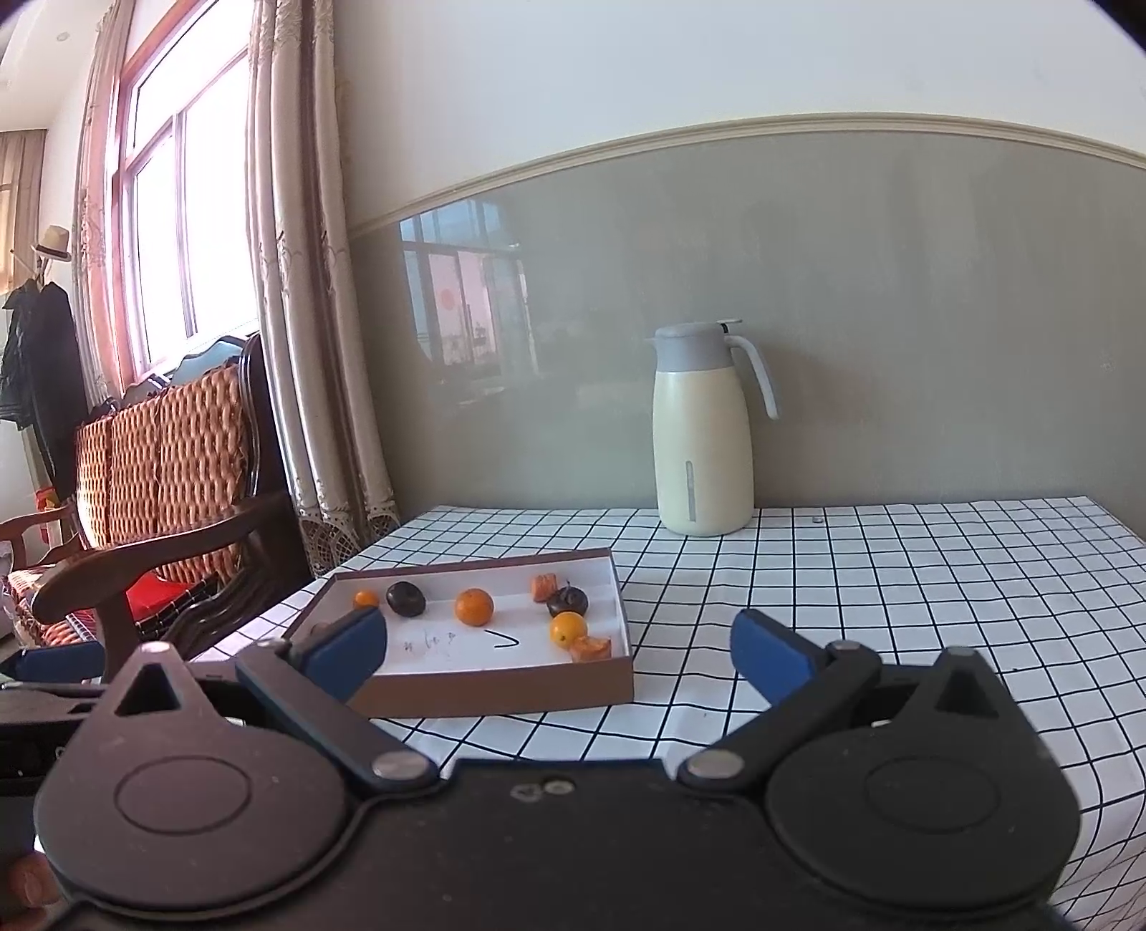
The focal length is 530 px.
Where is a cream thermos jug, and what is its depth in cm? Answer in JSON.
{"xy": [702, 444], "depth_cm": 64.1}
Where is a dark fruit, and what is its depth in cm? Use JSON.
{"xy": [403, 596], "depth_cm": 56.5}
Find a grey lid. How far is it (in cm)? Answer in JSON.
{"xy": [686, 347], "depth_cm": 62.4}
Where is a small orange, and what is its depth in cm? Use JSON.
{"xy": [471, 606], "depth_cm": 53.5}
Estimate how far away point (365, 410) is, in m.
0.912
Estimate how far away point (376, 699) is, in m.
0.398
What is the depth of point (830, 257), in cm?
61.1
